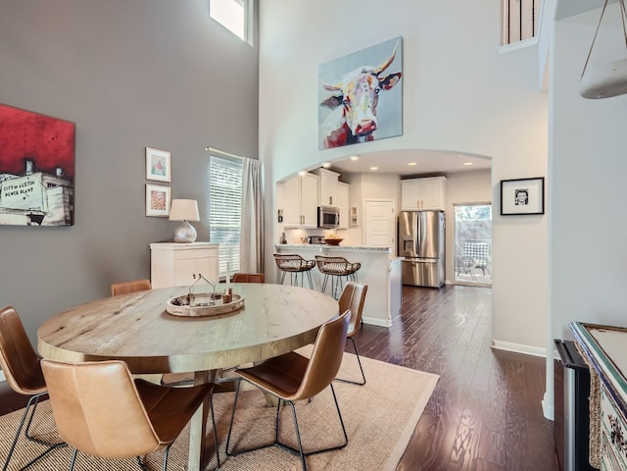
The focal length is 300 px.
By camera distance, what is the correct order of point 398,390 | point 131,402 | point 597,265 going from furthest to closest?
point 398,390, point 597,265, point 131,402

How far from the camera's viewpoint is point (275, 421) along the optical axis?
6.51 ft

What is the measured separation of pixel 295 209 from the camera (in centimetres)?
552

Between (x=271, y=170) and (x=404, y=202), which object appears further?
(x=404, y=202)

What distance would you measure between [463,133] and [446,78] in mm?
718

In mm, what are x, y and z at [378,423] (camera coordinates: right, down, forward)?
(416, 1198, 1944)

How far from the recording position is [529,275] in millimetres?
3072

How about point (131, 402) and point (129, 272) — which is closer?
point (131, 402)

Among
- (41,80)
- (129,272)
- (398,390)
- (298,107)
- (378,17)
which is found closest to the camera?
(398,390)

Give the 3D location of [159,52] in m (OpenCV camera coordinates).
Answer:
(-1.93, -2.29, 3.81)

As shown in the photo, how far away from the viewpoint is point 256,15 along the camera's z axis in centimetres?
536

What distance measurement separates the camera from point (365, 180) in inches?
276

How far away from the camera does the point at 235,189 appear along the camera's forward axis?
4.93m

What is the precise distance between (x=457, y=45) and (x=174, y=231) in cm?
398

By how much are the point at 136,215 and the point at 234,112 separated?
2.33m

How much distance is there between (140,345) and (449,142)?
3.58 meters

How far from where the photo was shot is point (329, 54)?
4.61 meters

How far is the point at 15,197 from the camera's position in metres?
2.61

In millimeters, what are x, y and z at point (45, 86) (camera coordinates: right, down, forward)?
(-2487, -1378, 2826)

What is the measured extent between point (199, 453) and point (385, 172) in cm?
638

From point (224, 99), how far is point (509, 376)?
4.95 metres

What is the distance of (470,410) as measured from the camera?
2.08 metres

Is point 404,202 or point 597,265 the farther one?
point 404,202
